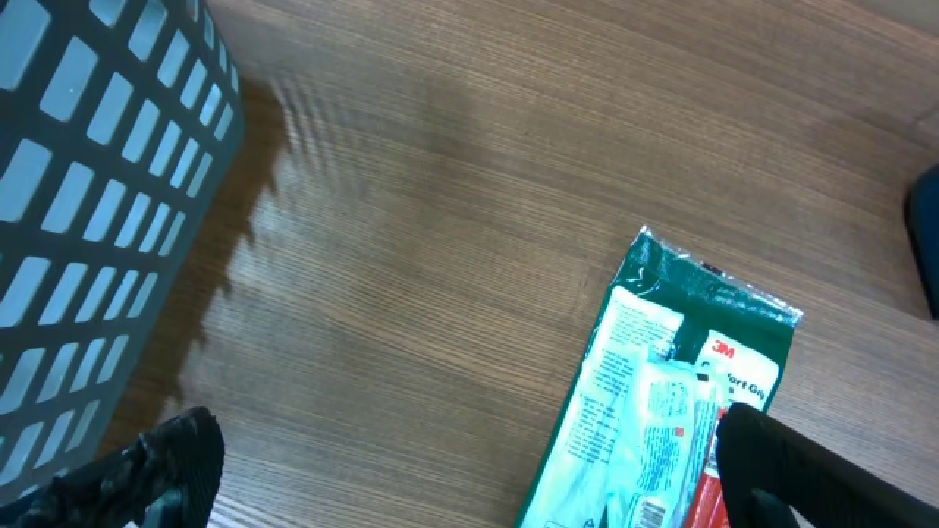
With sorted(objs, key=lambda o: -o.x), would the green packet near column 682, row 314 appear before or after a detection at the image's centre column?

Before

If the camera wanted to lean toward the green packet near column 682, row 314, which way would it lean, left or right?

Right

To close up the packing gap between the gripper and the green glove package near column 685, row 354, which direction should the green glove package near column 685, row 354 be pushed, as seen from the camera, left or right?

Left

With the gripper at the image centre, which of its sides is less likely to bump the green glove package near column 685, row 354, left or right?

Left

